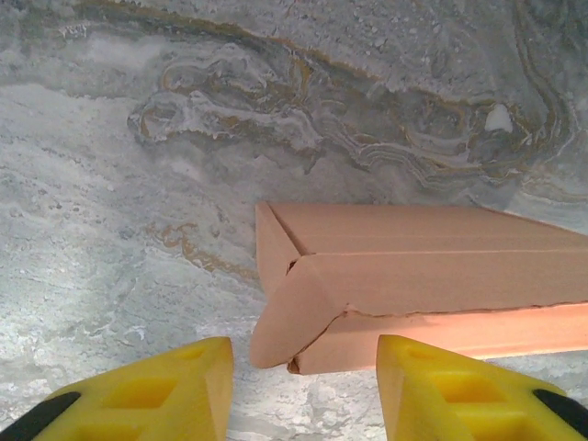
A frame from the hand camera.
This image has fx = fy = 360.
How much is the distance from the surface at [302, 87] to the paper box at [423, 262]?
12.4 centimetres.
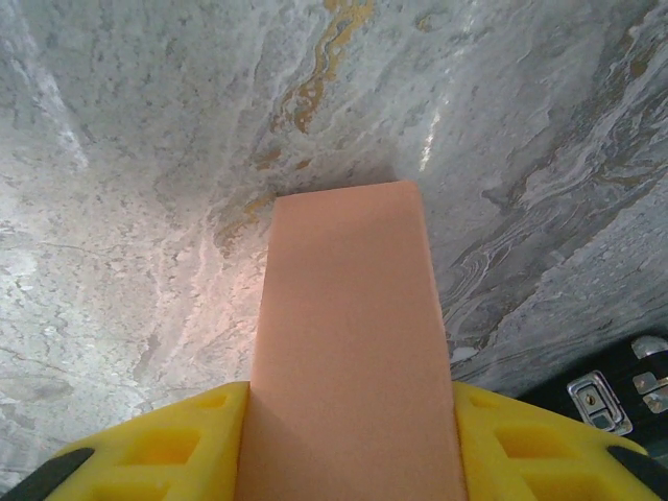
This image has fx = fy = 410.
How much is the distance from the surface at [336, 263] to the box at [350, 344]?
2.1 centimetres.
